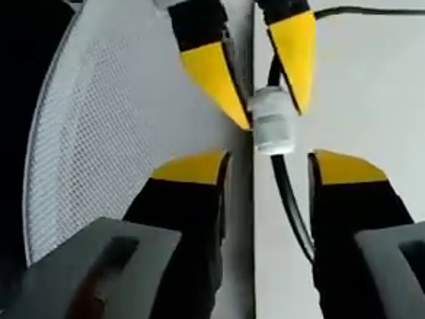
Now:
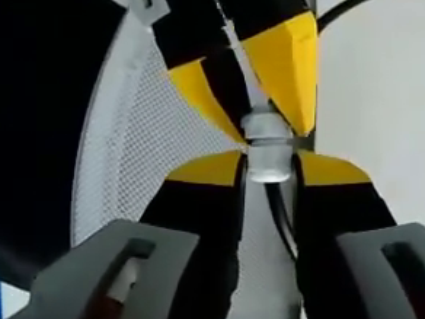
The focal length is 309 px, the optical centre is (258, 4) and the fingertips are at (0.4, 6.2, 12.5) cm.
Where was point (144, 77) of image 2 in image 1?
[97, 74]
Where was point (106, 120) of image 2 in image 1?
[60, 116]
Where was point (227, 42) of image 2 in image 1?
[227, 35]
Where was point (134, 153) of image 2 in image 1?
[86, 151]
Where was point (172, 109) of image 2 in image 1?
[122, 109]
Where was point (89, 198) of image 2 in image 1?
[43, 196]
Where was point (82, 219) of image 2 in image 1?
[38, 216]
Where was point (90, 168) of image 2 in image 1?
[44, 165]
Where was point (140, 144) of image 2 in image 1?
[92, 143]
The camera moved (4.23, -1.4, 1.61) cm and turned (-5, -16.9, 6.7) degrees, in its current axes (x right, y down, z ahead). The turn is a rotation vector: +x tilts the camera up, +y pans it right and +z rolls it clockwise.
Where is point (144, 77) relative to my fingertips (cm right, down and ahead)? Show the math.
In image 1: (97, 74)
Lens distortion: too large to triangulate
Depth ≈ 24.9 cm
Right of the camera ≈ -9.8 cm
Down from the camera ≈ 6.4 cm
From the fingertips = (right, down, depth) - fingertips = (-9.8, 6.4, 24.9) - (0.4, 6.2, 12.5) = (-10.2, 0.2, 12.4) cm
If I closed now, would that point be between the fingertips? no
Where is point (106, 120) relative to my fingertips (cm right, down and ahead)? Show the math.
In image 1: (60, 116)
Lens distortion: too large to triangulate
Depth ≈ 21.4 cm
Right of the camera ≈ -12.1 cm
Down from the camera ≈ 9.3 cm
From the fingertips = (right, down, depth) - fingertips = (-12.1, 9.3, 21.4) - (0.4, 6.2, 12.5) = (-12.5, 3.1, 8.9) cm
If I closed now, would that point be between the fingertips? no
